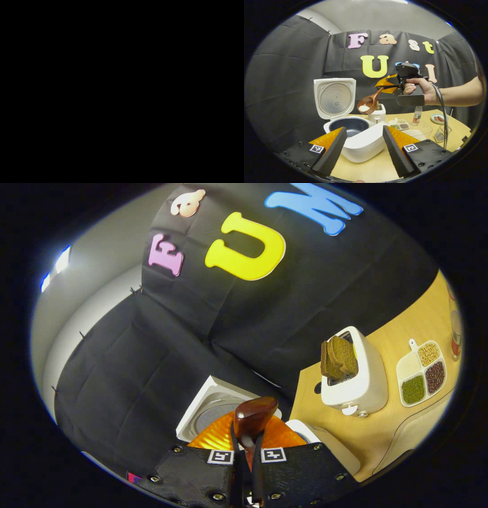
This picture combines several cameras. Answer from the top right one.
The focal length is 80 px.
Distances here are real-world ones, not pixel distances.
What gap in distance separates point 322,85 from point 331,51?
0.916 meters

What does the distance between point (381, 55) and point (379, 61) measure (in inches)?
3.82

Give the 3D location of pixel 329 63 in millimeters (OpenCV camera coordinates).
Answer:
(-489, -428, 966)

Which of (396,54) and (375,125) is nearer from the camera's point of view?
(375,125)

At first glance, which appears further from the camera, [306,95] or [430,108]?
[430,108]

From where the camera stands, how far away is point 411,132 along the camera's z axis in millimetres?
449

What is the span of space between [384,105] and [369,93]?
0.254 m

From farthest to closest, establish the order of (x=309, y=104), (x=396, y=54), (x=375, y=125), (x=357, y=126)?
(x=396, y=54) → (x=309, y=104) → (x=357, y=126) → (x=375, y=125)

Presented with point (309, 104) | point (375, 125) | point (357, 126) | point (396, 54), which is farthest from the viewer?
point (396, 54)

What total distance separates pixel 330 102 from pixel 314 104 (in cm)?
59.8

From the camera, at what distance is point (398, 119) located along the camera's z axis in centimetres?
73.1

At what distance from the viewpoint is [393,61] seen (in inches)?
36.47

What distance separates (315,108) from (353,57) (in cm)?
87.7

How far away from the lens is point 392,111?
974 millimetres

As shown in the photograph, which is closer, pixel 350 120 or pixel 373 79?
pixel 350 120

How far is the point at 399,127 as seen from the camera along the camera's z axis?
22.56 inches

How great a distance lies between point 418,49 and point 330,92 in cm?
129.4

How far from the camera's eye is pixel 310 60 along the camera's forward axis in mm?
732

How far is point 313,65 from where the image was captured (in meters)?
0.798

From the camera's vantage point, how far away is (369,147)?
0.216 m

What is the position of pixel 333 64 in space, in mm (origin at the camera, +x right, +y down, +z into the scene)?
(-433, -416, 965)

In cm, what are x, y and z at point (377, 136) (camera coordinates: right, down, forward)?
(4.5, 18.6, 25.5)

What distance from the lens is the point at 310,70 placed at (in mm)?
759
